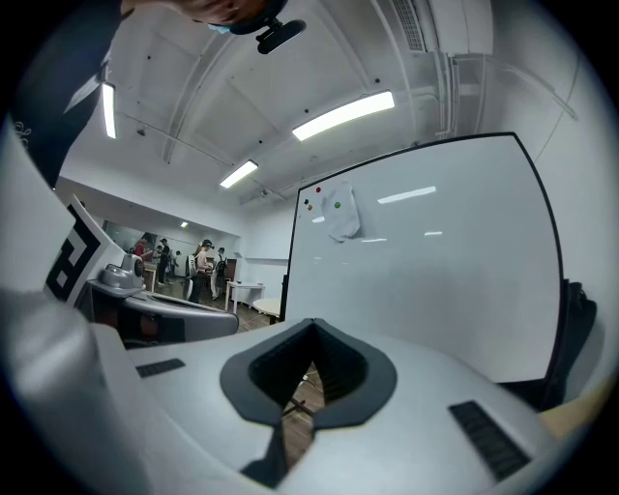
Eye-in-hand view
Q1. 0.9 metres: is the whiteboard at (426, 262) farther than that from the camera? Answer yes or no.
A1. No.

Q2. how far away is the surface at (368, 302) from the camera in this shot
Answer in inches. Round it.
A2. Approximately 20 inches.

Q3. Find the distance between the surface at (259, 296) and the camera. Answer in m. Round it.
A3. Around 3.87 metres.

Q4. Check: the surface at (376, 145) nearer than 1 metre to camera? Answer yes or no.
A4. No.

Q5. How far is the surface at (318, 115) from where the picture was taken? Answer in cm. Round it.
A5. That's 131 centimetres.

